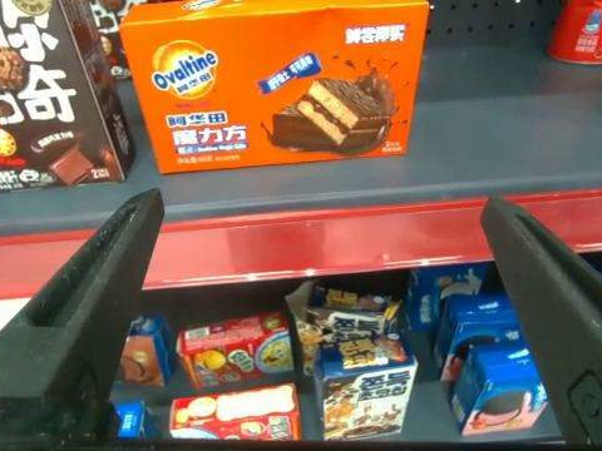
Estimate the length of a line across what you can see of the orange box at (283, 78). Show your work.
Physical size ≈ 17.2 cm
Edge pixels: (137, 90), (417, 68)
Apparent size = sqrt((417 - 137)^2 + (90 - 68)^2) = 281 px
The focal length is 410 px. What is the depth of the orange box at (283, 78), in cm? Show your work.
Depth = focal length * physical size / apparent size = 410 * 17.2 / 281 = 25.1 cm
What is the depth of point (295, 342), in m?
0.610
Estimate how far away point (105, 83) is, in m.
0.265
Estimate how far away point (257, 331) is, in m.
0.585
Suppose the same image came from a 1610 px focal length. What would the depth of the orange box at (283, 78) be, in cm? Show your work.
Depth = focal length * physical size / apparent size = 1610 * 17.2 / 281 = 98.5 cm
